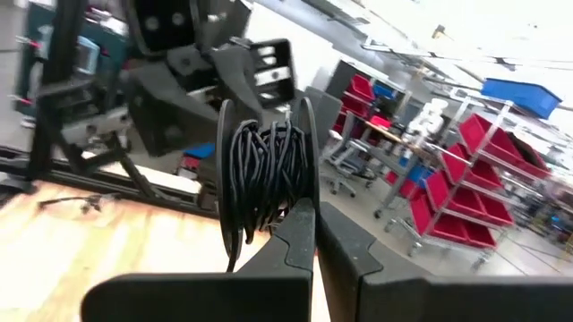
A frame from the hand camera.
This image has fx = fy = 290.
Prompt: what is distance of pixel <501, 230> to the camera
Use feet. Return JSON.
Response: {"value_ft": 11.3}

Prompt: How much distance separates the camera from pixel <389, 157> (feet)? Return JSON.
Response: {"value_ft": 12.6}

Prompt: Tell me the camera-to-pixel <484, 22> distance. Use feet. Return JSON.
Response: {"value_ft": 13.7}

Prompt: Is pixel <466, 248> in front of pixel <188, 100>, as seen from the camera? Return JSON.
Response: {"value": false}

